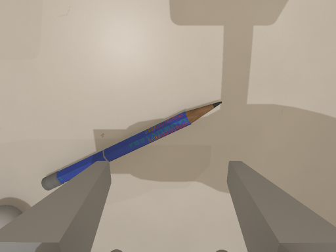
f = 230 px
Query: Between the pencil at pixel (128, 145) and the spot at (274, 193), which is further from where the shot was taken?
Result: pencil at pixel (128, 145)
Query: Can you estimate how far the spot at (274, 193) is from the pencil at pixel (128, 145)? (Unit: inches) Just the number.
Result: 3.7
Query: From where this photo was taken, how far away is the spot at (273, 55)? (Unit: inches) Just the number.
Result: 5.8
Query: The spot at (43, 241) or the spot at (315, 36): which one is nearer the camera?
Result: spot at (43, 241)
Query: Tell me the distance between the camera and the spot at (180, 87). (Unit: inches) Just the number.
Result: 6.1
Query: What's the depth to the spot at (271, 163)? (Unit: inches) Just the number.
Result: 7.1
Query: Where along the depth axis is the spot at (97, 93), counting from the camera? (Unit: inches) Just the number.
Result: 6.2
